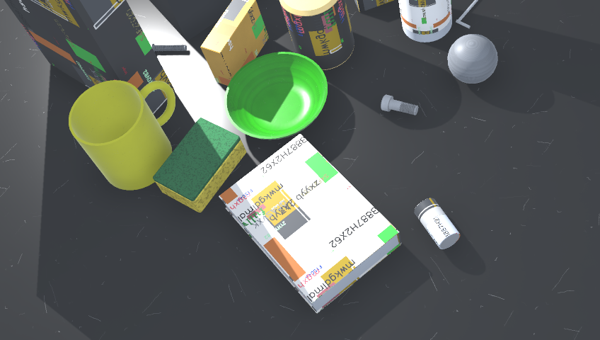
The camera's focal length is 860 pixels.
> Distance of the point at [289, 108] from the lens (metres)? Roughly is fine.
1.04 m
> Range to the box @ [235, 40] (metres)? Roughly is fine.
1.03 m
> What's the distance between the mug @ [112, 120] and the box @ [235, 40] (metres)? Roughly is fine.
0.18 m
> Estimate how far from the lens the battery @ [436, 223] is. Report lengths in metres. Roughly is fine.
0.90 m
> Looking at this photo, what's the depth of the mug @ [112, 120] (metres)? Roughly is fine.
1.04 m
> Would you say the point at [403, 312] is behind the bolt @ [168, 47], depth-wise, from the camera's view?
no
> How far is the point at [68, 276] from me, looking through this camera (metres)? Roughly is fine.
0.98 m
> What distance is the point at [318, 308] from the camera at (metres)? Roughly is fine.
0.90 m
